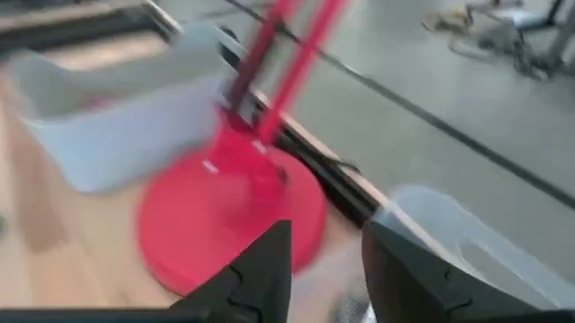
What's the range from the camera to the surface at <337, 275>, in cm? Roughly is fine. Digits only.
26
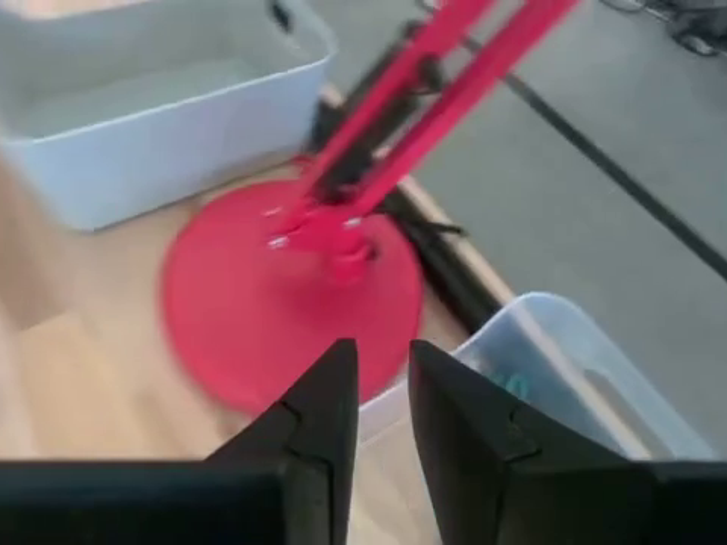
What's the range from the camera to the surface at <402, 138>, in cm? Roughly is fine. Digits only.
20
